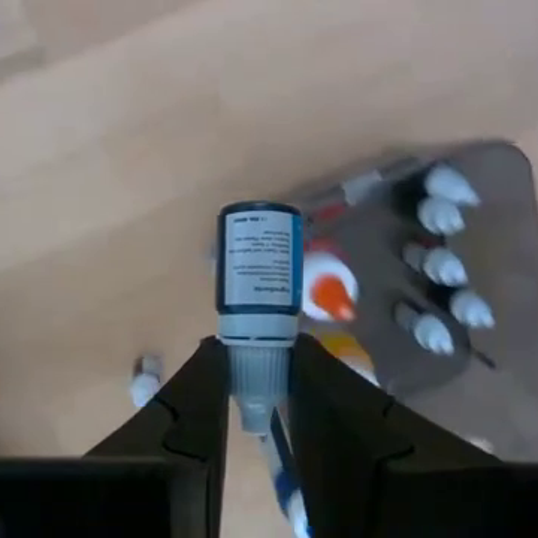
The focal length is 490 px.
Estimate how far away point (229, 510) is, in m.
0.382
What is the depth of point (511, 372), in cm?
36.4
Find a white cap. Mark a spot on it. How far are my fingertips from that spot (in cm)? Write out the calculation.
Where the fingertips would meet: at (245, 358), depth ≈ 11.0 cm
White cap: at (446, 184), depth ≈ 26.6 cm
Forward = object depth - fingertip depth = 26.6 - 11.0 = 15.6 cm
Right of the fingertips ≈ 12.6 cm
Down from the fingertips ≈ -6.9 cm
Distance = √(forward² + right² + down²) = √(15.6² + 12.6² + (-6.9)²) = 21.2 cm
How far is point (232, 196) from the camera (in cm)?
29.9
